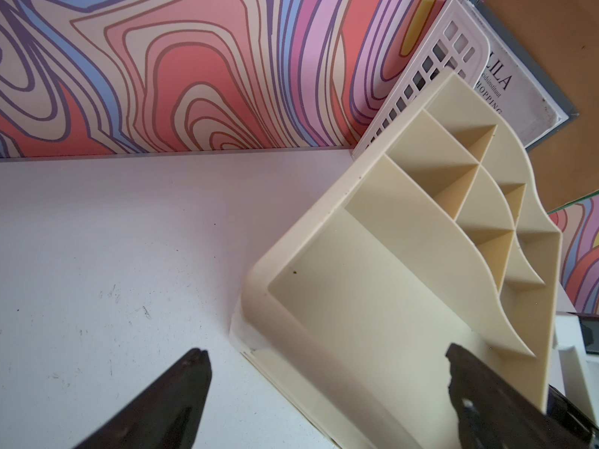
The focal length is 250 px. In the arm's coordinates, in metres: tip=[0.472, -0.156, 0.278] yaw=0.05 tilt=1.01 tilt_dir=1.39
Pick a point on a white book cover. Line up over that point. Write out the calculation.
White book cover: pixel (517, 105)
Where the gripper would land: (325, 363)
Offset right in the picture ≈ 0.213 m
Offset up in the picture ≈ 0.224 m
Picture right, in the arm's axes = (cos(yaw), sin(yaw)) = (cos(0.05), sin(0.05)) = (0.999, 0.050)
Picture up, in the arm's axes = (-sin(yaw), cos(yaw)) = (-0.050, 0.999)
Move = offset right × picture right + offset up × picture up = 0.213 × (0.999, 0.050) + 0.224 × (-0.050, 0.999) = (0.202, 0.234) m
Target = tip + move = (0.472, -0.156) + (0.202, 0.234) = (0.674, 0.078) m
Distance to move = √(0.202² + 0.234²) = 0.309 m
Lined up already (within 0.02 m)? 0.309 ≥ 0.02, so no
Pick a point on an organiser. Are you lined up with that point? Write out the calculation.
Organiser: pixel (392, 272)
Where the gripper would land: (325, 363)
Offset right in the picture ≈ 0.054 m
Offset up in the picture ≈ 0.047 m
Picture right, in the arm's axes = (cos(yaw), sin(yaw)) = (cos(0.05), sin(0.05)) = (0.999, 0.050)
Picture up, in the arm's axes = (-sin(yaw), cos(yaw)) = (-0.050, 0.999)
Move = offset right × picture right + offset up × picture up = 0.054 × (0.999, 0.050) + 0.047 × (-0.050, 0.999) = (0.052, 0.050) m
Target = tip + move = (0.472, -0.156) + (0.052, 0.050) = (0.524, -0.106) m
Distance to move = √(0.052² + 0.050²) = 0.072 m
Lined up (within 0.02 m)? 0.072 ≥ 0.02, so no
